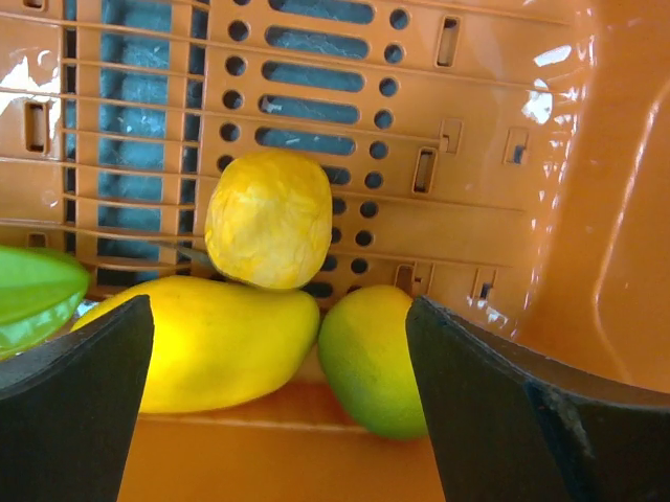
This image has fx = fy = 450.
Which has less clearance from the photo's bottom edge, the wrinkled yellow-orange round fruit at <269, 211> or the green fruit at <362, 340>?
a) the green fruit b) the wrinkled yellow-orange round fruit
a
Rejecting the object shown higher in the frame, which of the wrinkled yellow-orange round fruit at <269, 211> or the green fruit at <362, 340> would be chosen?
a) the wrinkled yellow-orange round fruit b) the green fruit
b
